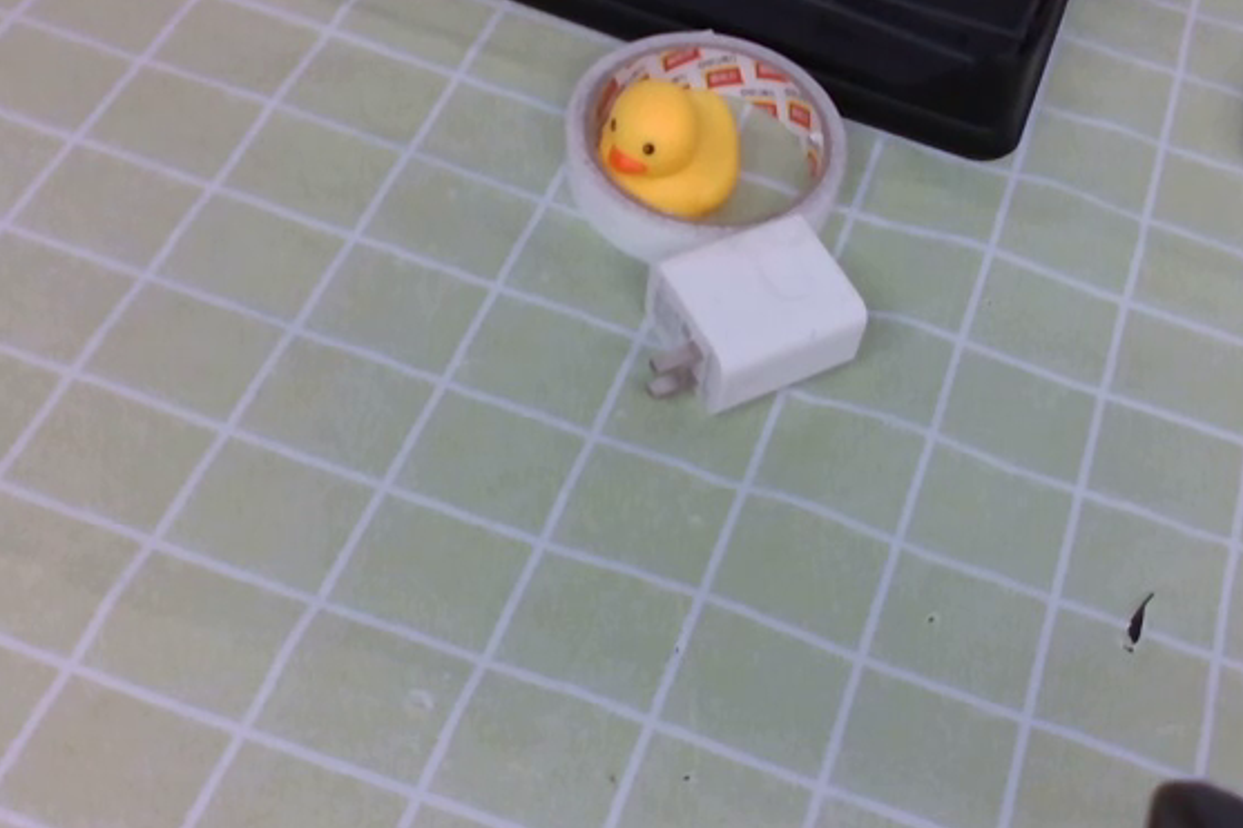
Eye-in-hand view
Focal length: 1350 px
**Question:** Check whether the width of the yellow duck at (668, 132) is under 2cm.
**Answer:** no

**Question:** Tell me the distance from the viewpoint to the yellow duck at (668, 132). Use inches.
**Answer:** That's 16.5in.

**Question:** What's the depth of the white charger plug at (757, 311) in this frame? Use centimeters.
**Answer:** It's about 39.9cm away.

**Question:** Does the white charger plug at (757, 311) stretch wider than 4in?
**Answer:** no

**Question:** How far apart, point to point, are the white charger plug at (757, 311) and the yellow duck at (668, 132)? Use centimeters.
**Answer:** About 6.7cm, straight-line.

